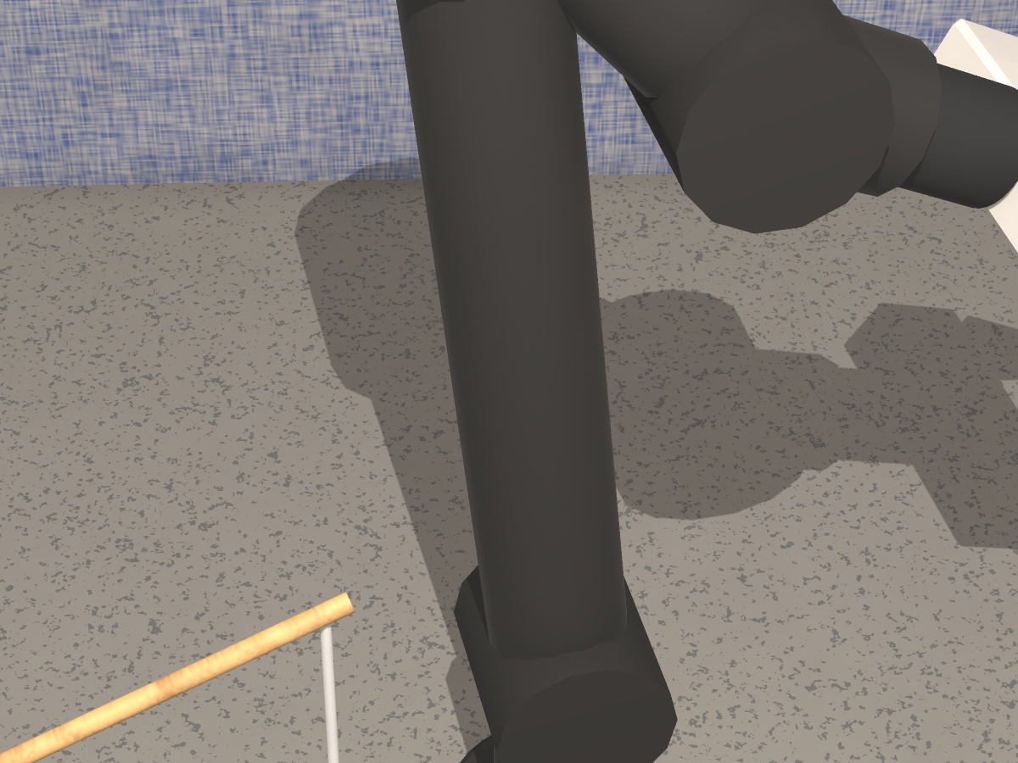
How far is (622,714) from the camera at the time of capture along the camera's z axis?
1.055 meters

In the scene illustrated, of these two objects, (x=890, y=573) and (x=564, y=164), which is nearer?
(x=564, y=164)

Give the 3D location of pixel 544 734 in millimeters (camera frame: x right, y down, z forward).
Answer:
(16, 165, 1051)

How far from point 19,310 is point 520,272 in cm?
71.5

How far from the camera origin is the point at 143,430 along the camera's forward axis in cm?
143.2

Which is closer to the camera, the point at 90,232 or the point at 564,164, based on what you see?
the point at 564,164

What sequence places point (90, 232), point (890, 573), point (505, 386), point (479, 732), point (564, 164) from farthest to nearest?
point (90, 232) > point (890, 573) > point (479, 732) > point (505, 386) > point (564, 164)

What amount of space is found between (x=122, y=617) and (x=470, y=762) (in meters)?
0.248

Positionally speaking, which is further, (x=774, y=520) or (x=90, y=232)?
(x=90, y=232)

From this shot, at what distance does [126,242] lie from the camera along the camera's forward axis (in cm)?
159.1

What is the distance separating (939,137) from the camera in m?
0.907

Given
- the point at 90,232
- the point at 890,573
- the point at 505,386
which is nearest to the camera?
the point at 505,386

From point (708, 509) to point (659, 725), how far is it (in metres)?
0.328

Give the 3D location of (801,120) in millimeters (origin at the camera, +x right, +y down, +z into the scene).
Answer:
(111, -99, 855)

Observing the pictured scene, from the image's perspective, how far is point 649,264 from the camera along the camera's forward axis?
1.576 m

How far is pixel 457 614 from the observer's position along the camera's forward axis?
1116 millimetres

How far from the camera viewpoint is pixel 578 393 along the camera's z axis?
949 mm

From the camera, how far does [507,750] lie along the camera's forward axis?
105.2 cm

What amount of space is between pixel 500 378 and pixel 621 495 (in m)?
0.464

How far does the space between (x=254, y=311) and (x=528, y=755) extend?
1.815 feet

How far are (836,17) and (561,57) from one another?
0.108 metres

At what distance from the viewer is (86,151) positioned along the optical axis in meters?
1.628

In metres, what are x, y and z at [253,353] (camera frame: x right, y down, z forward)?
(-0.169, -0.018, 1.494)
